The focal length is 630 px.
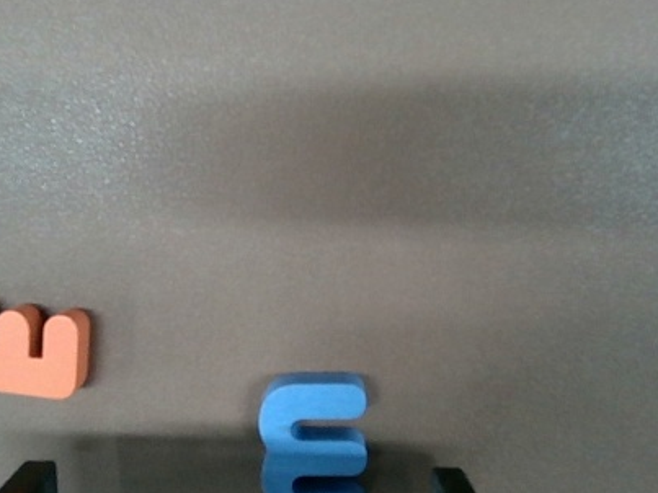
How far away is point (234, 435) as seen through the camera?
0.495ft

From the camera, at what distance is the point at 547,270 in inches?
5.73

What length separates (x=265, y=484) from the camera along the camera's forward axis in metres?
0.145

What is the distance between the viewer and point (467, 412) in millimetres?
151

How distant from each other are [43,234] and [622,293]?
0.436 feet

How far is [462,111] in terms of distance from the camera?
0.459 feet

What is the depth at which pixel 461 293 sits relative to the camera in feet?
0.479

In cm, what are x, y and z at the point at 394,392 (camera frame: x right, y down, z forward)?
(1.5, 3.4, 15.0)

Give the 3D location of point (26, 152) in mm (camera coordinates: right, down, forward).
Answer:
(-69, -21, 139)

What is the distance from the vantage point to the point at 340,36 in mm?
137

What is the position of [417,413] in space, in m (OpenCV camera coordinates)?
(0.021, 0.040, 0.151)

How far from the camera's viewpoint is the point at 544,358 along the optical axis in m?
0.149

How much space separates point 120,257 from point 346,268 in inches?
2.06

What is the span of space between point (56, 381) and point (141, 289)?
0.093ft

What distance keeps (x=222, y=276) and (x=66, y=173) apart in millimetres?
43

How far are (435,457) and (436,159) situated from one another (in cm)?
7.1

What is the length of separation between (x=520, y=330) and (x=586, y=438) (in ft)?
0.103

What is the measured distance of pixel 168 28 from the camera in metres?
0.136
